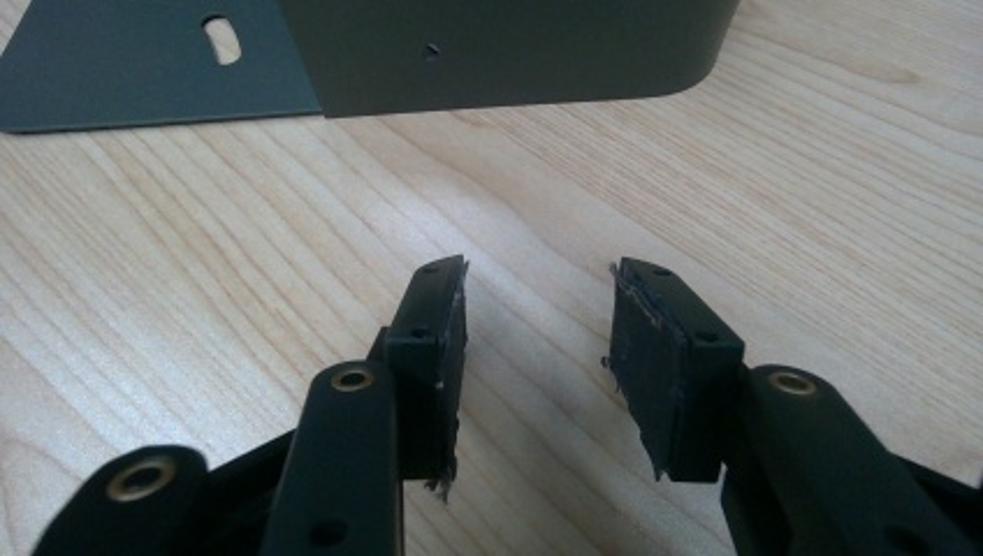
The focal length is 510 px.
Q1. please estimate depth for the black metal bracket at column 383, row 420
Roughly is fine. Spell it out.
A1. Seven centimetres.

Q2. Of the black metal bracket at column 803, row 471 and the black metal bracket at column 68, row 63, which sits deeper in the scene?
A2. The black metal bracket at column 68, row 63.

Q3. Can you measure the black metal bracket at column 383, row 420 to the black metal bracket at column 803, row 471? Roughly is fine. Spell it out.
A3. Five centimetres.

